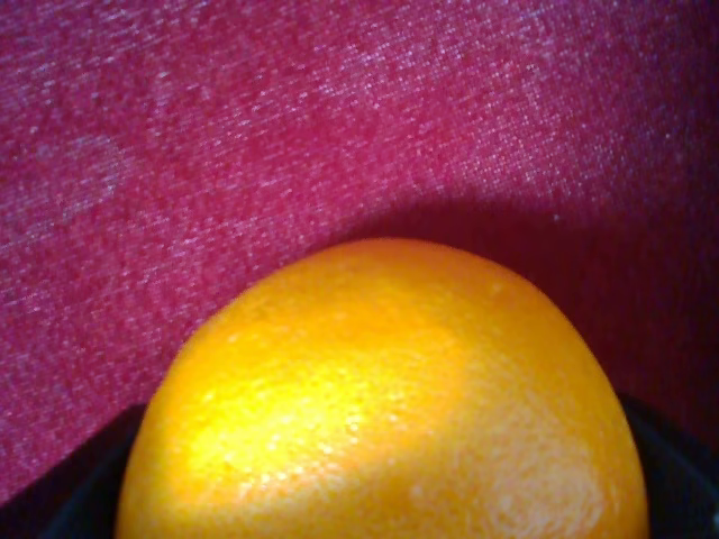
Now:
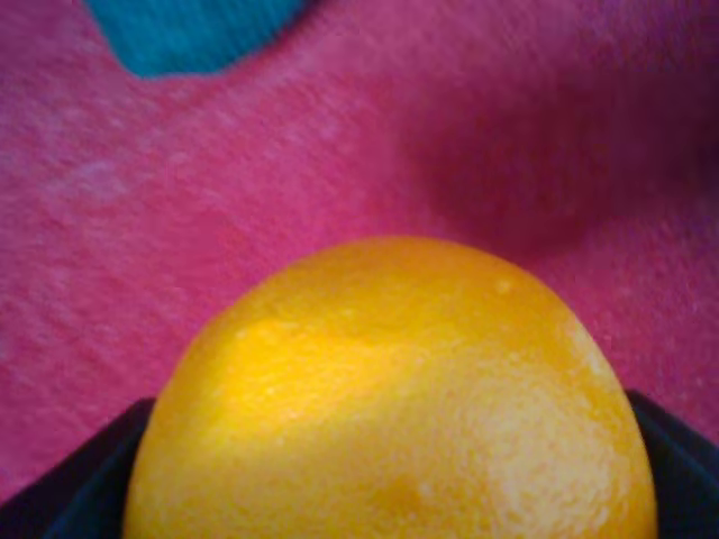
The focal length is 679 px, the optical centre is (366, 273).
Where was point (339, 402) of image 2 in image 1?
moved
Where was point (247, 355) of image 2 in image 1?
moved
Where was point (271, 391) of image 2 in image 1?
moved
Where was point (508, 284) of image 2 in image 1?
moved
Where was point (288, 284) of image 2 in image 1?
moved
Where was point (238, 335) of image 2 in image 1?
moved
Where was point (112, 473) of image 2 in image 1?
on the gripper
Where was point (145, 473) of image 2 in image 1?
on the gripper
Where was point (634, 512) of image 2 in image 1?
on the gripper
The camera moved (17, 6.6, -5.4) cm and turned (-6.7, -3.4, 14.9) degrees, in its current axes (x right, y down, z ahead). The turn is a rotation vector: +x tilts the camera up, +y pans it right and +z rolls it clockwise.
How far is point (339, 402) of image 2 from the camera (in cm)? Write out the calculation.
Match in image 1: it moved, so can't triangulate
Depth ≈ 7.7 cm
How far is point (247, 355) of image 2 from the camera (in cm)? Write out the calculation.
Match in image 1: it moved, so can't triangulate
Depth ≈ 8.5 cm
